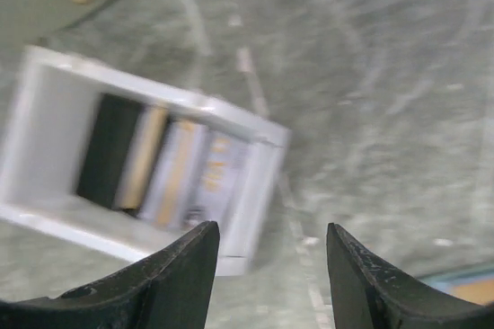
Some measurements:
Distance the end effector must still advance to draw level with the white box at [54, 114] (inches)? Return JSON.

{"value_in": 5.0}

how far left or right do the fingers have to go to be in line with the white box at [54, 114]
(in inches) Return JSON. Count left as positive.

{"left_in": 7.0}

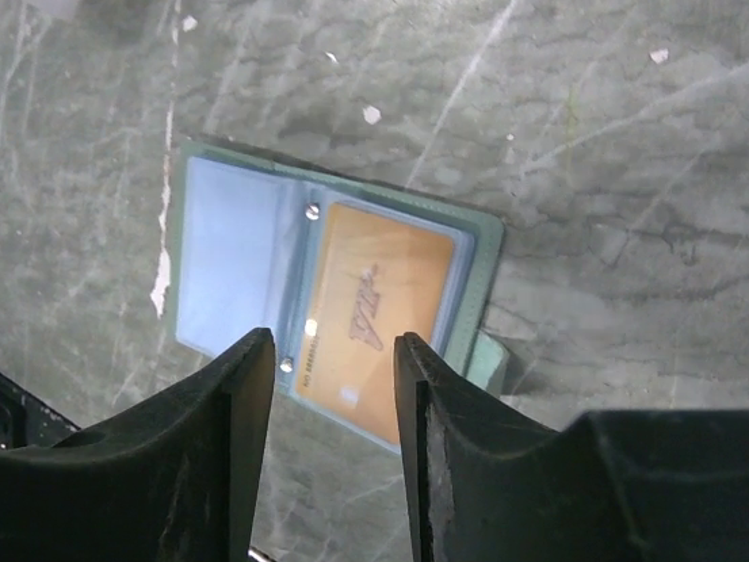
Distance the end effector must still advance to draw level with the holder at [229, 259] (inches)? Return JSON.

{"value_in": 3.1}

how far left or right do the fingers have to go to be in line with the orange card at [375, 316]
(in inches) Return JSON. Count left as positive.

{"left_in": -0.4}

